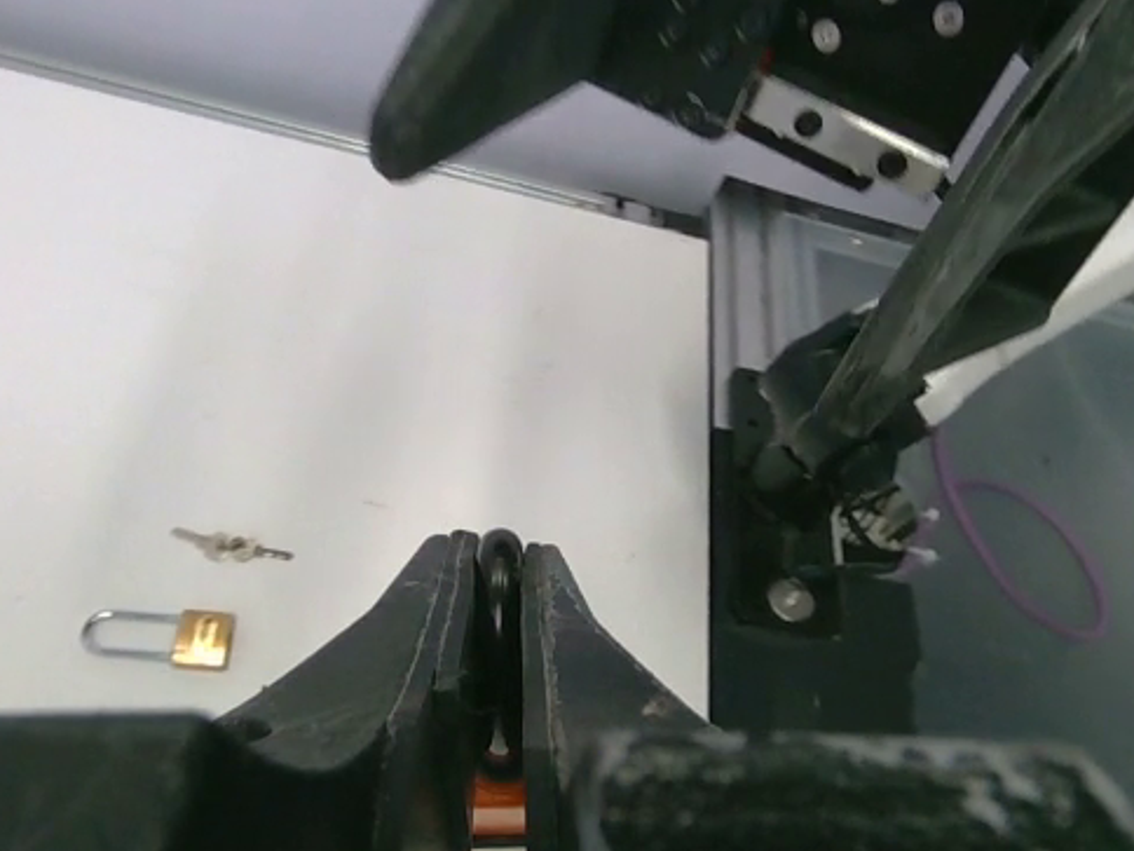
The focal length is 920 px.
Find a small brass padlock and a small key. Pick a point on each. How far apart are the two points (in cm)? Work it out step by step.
Small brass padlock: pixel (202, 631), depth: about 48.0 cm
Small key: pixel (223, 549), depth: about 51.7 cm
Gap in the image plane: about 3.9 cm
Depth gap = 51.7 - 48.0 = 3.7 cm
Total distance = sqrt(gap in the image plane^2 + depth gap^2) = sqrt(3.9^2 + 3.7^2) = 5.4 cm
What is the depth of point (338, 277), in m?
0.643
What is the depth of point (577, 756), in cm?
3.3
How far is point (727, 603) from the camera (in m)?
0.566
